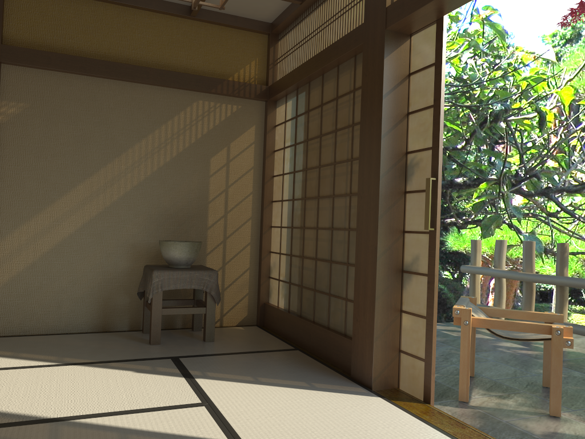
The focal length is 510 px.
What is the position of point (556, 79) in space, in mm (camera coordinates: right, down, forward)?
(4194, -2217, 8041)

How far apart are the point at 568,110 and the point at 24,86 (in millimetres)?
7547

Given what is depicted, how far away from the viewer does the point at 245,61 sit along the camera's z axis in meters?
5.00

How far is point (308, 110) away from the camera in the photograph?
4.33 meters

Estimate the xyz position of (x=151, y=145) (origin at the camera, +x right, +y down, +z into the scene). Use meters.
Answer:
(-1.29, -0.68, 4.63)

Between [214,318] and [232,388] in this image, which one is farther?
[214,318]

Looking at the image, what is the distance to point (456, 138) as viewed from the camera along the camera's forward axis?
8869 millimetres

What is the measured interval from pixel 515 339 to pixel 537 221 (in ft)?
18.1

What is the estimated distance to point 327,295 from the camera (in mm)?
3885

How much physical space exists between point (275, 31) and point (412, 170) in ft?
8.42

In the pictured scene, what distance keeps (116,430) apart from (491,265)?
24.4 ft

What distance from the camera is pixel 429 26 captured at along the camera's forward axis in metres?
3.06

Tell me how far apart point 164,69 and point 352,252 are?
254 cm

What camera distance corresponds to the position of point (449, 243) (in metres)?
8.87

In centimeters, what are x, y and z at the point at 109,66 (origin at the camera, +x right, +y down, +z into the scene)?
(-160, -134, 442)

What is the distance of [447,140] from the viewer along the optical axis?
8.95m

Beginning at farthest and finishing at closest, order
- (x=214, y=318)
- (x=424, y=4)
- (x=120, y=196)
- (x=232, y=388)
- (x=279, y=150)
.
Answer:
(x=279, y=150) > (x=120, y=196) > (x=214, y=318) > (x=232, y=388) > (x=424, y=4)

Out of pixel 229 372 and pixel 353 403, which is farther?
pixel 229 372

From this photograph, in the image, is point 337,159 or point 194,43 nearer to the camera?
point 337,159

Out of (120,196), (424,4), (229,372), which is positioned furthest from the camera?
(120,196)

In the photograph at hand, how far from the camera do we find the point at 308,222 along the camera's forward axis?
4.25 metres

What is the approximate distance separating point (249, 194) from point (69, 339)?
2.06m

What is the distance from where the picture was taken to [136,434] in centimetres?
231
